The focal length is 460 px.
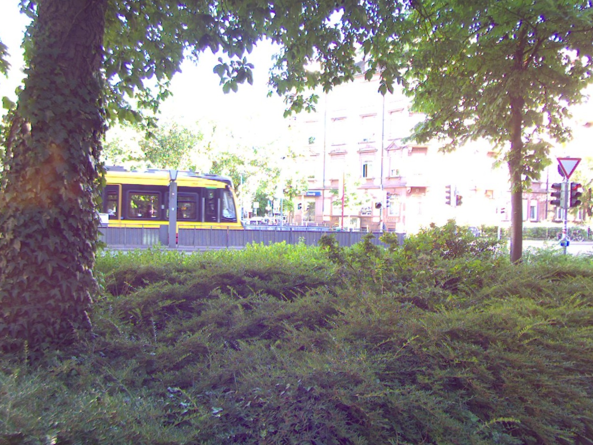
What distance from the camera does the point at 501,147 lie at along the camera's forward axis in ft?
33.3

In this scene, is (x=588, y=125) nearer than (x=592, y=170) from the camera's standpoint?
No

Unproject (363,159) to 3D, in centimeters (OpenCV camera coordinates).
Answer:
(685, -623, 4940)

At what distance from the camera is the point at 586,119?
51.7 m

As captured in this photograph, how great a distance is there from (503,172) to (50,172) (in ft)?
30.8

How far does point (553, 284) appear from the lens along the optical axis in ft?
20.0

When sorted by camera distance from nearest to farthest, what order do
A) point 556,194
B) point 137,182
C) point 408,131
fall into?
point 408,131 → point 556,194 → point 137,182

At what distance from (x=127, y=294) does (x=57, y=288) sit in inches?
51.2

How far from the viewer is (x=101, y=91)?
4.01m

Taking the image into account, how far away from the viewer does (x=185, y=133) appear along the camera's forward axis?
124 feet

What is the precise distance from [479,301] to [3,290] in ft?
14.6

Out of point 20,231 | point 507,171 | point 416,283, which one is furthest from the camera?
point 507,171

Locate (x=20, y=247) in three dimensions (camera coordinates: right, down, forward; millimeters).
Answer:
(-1924, 164, 3062)

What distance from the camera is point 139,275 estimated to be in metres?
5.63

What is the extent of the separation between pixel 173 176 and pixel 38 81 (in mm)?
18489

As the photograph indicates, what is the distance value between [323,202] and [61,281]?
4866 centimetres

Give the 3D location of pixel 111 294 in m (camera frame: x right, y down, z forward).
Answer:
(-2.17, 0.80, 5.25)

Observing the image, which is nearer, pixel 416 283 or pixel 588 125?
pixel 416 283

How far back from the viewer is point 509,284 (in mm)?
5938

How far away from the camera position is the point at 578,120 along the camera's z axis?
50.8m

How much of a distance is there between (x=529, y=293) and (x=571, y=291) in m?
0.49

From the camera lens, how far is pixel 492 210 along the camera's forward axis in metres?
48.5

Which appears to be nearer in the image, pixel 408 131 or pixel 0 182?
pixel 0 182
